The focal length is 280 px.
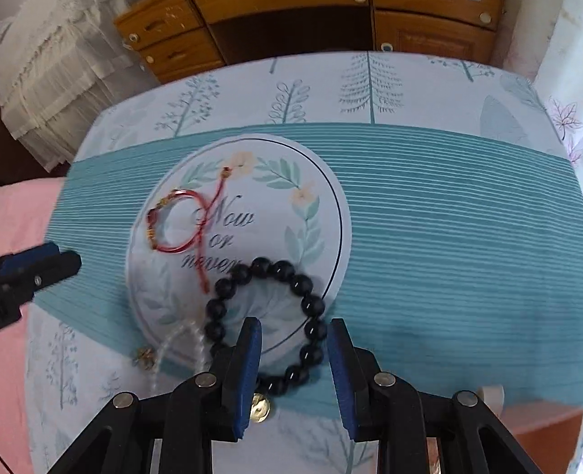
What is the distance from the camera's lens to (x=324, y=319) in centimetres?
17.2

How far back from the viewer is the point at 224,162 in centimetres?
24.3

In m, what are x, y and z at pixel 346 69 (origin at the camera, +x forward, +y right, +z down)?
(0.259, 0.059, -0.184)

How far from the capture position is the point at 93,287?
0.770ft

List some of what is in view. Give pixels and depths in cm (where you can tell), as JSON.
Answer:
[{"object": "peach box", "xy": [548, 429]}, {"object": "gold charm", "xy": [259, 409], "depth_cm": 15.5}, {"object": "blurred pearl bracelet", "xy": [177, 343]}, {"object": "black bead bracelet", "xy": [312, 307]}, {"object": "red cord bracelet", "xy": [173, 246]}]

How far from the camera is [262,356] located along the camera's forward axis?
17.3cm

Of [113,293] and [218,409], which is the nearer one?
[218,409]

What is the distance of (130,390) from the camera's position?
18.4 cm

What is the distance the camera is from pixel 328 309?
0.174 metres

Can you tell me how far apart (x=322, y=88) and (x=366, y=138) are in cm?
8.3

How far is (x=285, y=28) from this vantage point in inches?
25.90

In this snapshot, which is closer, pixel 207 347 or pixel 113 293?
pixel 207 347

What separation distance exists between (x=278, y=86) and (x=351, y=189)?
0.156m

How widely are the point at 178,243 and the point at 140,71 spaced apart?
1.098 metres

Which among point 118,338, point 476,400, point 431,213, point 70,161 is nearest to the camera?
point 476,400

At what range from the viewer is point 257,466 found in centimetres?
14.2

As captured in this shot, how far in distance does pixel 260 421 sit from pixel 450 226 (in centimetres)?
18.9

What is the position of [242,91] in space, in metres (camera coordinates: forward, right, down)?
(0.281, -0.055, -0.166)
